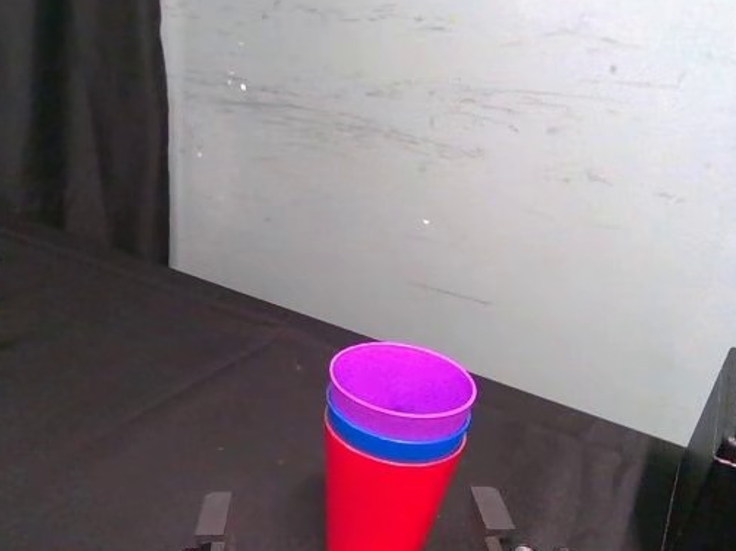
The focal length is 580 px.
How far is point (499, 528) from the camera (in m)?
0.161
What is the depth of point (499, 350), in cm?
76.9
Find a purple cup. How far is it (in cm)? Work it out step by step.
Pixel: (404, 392)
Edges: (332, 379), (471, 404)
Size in the image = sqrt((471 - 332)^2 + (404 - 379)^2) = 141 px
Physical size: about 6.2 cm
Depth = focal length * physical size / size in the image = 580 * 6.2 / 141 = 25.5 cm
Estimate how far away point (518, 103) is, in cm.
66.4
